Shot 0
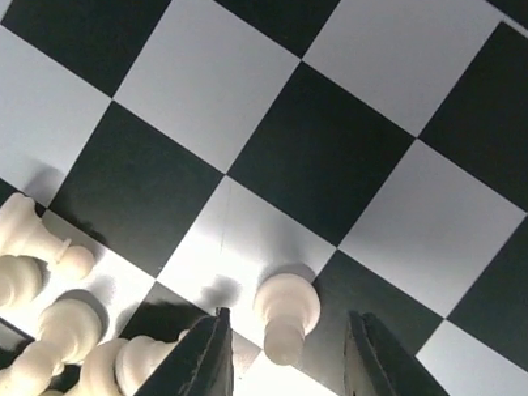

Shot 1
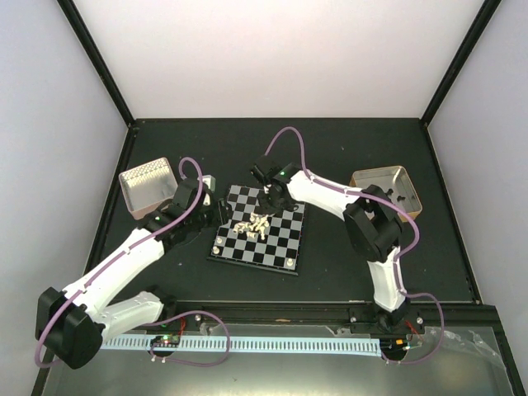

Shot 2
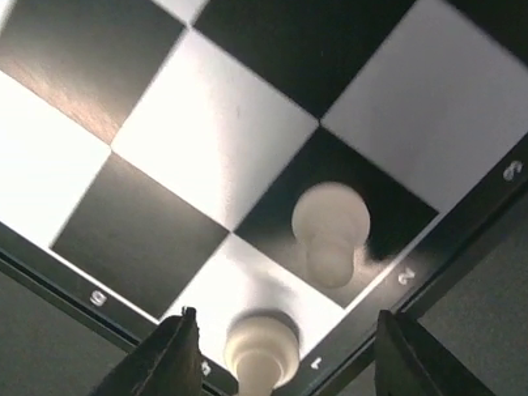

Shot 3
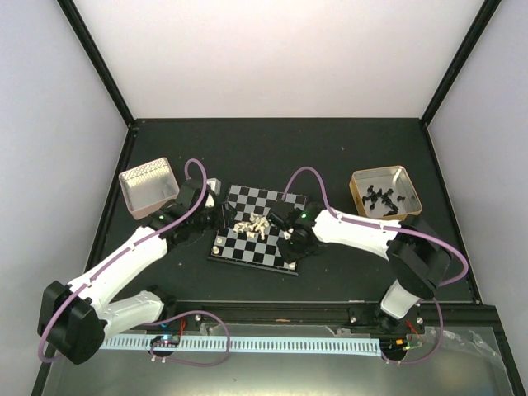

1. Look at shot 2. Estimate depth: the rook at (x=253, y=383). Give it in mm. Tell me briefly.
Approximately 109 mm.
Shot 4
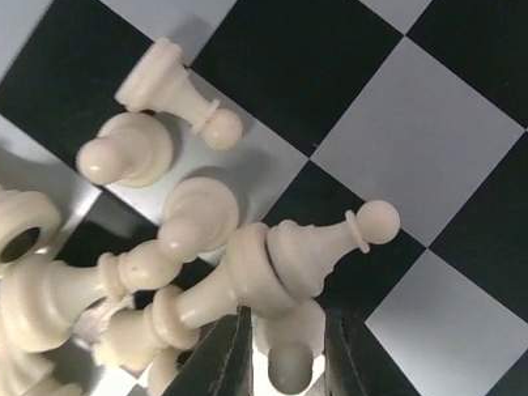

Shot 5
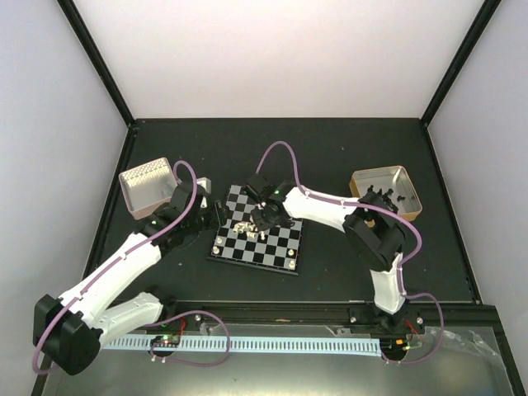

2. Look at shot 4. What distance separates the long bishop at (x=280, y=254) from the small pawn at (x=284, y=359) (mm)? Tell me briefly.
Close to 20 mm.
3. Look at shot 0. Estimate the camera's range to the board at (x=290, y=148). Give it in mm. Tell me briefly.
Around 118 mm.
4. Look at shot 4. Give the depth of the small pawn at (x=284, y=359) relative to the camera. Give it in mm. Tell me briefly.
98 mm or so.
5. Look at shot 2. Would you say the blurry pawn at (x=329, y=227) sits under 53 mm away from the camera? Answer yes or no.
No
